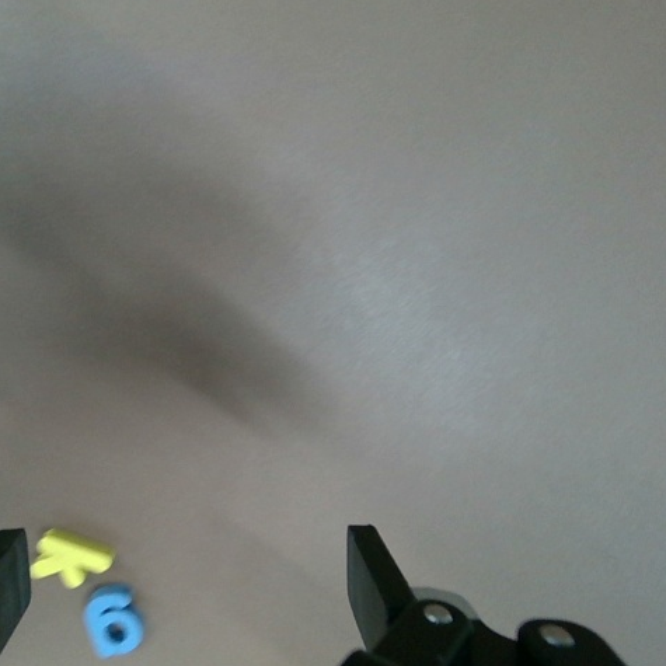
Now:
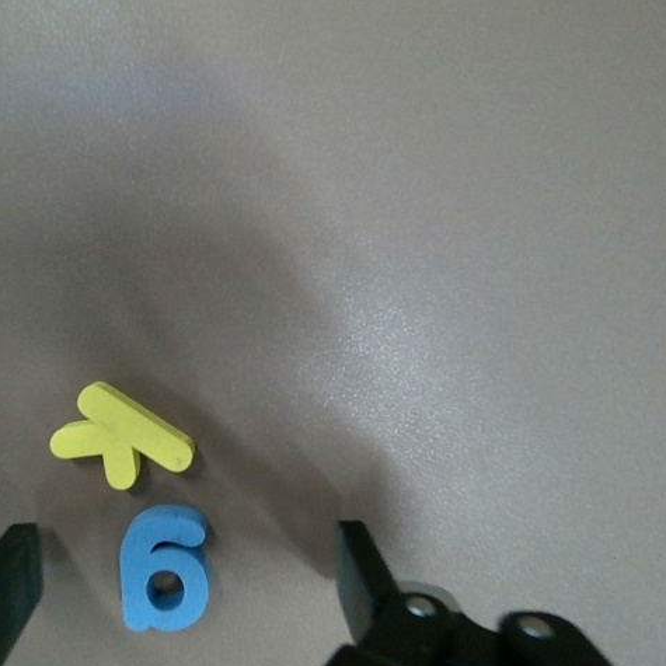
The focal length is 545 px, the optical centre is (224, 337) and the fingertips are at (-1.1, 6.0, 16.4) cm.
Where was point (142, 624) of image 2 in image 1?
[106, 653]
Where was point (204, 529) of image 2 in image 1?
[129, 595]
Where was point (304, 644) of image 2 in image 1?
[222, 654]
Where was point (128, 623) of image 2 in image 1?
[97, 654]
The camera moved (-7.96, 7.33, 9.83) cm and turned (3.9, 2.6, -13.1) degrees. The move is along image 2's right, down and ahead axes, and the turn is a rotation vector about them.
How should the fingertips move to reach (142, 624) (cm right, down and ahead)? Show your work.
Same point in image 1: (106, 653)
Lens distortion: small
Corrected for the turn = (106, 653) rotated by (-3.9, -2.6, 13.1) degrees = (-3, 669)
Parallax in x = -3 − 142 = -145 px
Pixels from centre = -3 − 224 = -227 px
Depth = (focal length × move right − pixels from centre × move ahead) / parallax = (545 × (-7.96) − (-227) × 9.83) / (-145) = (-4338.2 − (-2231.41)) / (-145) = -2106.79 / (-145) = 14.5 cm
Right of the camera = (x − centre x) × depth / focal length = (142 − 224) × 14.5 / 545 = -2.2 cm
Down from the camera = (y − centre y) × depth / focal length = (624 − 337) × 14.5 / 545 = 7.6 cm
Offset = (right, down, depth) − fingertips = (-2.2, 7.6, 14.5) − (-1.1, 6.0, 16.4) = (-1.1, 1.6, -1.9) cm
Would the fingertips close on that exact spot? maybe
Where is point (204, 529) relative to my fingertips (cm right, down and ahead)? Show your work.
Same point in image 1: (129, 595)
Lens distortion: small
Corrected for the turn = (129, 595) rotated by (-3.9, -2.6, 13.1) degrees = (37, 612)
Parallax in x = 37 − 204 = -167 px
Pixels from centre = 37 − 224 = -187 px
Depth = (focal length × move right − pixels from centre × move ahead) / parallax = (545 × (-7.96) − (-187) × 9.83) / (-167) = (-4338.2 − (-1838.21)) / (-167) = -2499.99 / (-167) = 15.0 cm
Right of the camera = (x − centre x) × depth / focal length = (204 − 224) × 15.0 / 545 = -0.6 cm
Down from the camera = (y − centre y) × depth / focal length = (529 − 337) × 15.0 / 545 = 5.3 cm
Offset = (right, down, depth) − fingertips = (-0.6, 5.3, 15.0) − (-1.1, 6.0, 16.4) = (0.5, -0.7, -1.4) cm
Would the fingertips close on that exact spot? yes
